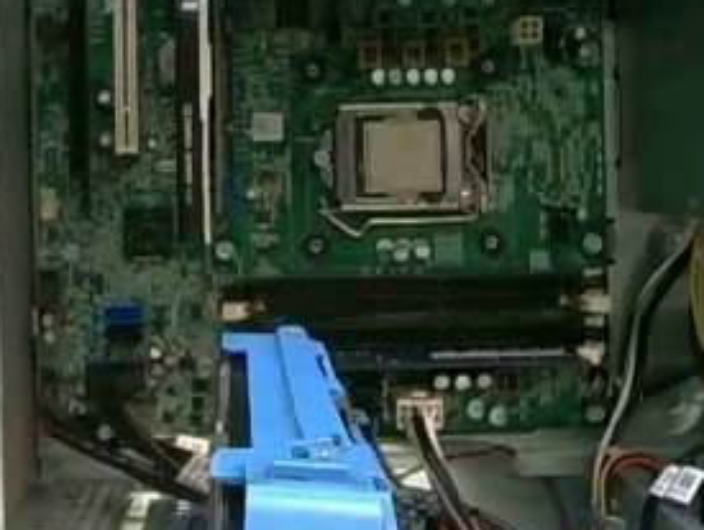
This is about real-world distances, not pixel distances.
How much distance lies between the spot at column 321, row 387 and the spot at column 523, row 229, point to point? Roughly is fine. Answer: ~26 cm
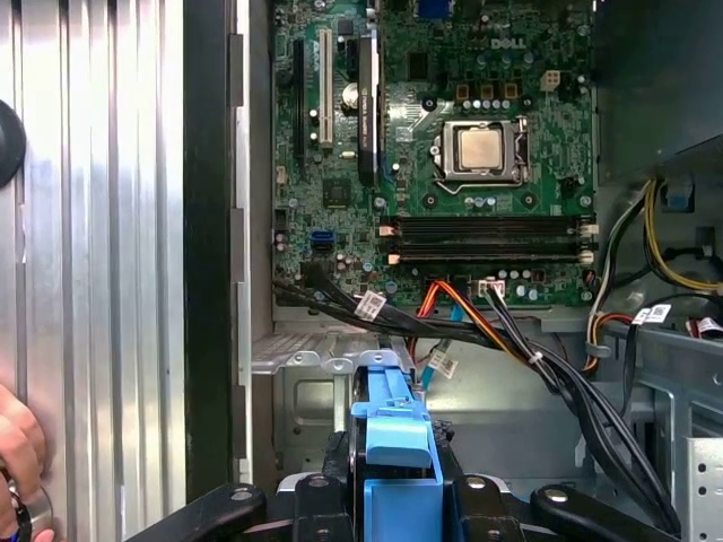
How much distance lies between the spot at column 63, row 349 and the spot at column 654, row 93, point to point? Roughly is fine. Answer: ~47 cm
